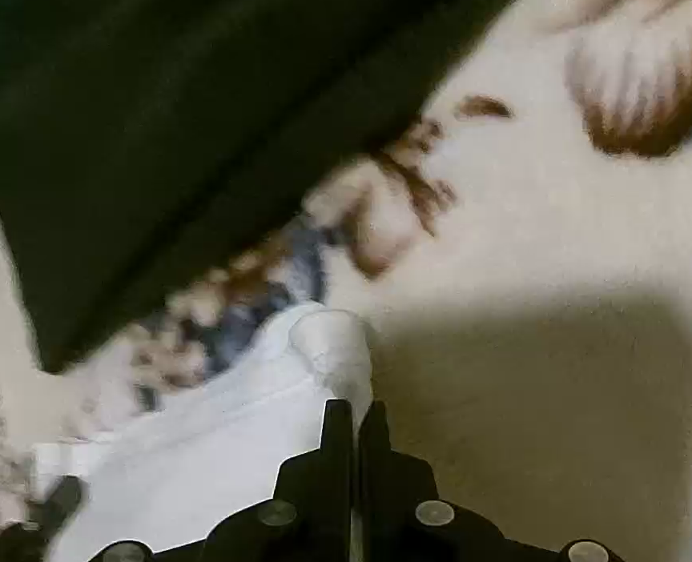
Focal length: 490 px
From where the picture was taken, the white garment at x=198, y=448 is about 19 centimetres away.
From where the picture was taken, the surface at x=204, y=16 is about 16 centimetres away.
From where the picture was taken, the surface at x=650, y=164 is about 11 centimetres away.
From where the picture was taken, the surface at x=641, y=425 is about 11 centimetres away.
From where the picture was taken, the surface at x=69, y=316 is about 23 centimetres away.
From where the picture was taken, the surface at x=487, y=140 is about 14 centimetres away.
